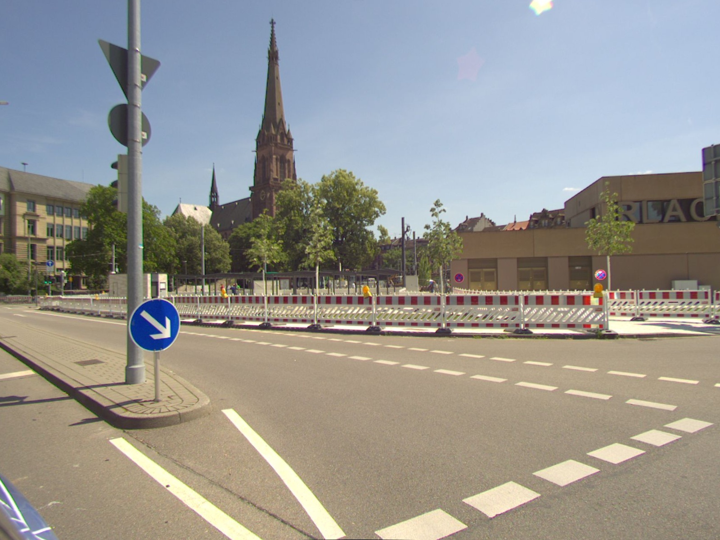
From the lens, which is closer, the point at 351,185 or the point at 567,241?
the point at 567,241

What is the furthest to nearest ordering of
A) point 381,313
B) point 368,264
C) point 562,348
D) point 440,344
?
point 368,264 → point 381,313 → point 440,344 → point 562,348

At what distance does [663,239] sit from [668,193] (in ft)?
8.74

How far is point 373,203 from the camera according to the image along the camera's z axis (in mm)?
73727

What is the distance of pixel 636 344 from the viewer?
33.9ft

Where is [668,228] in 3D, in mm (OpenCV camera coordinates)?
(18122, -2341, 26317)

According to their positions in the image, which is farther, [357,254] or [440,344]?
[357,254]

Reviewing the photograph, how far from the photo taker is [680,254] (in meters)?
26.2

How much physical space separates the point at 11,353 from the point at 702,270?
31.9 m

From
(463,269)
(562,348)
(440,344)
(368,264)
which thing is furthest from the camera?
(368,264)

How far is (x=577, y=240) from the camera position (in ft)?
89.3

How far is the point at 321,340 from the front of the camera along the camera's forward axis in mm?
12024

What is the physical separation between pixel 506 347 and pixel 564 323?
3.28 m

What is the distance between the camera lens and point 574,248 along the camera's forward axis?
2723 cm

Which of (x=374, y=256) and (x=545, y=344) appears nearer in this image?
(x=545, y=344)

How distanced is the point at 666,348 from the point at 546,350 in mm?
2653

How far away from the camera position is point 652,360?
318 inches

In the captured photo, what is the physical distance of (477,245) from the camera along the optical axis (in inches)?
1116

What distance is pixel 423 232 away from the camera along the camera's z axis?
74.1 feet

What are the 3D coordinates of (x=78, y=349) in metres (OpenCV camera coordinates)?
(-6.01, 1.65, 9.60)

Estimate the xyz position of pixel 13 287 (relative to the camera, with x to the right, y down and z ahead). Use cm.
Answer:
(-5780, 284, 7518)

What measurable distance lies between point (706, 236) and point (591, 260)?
20.6 feet

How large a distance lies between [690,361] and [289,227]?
73.1 metres
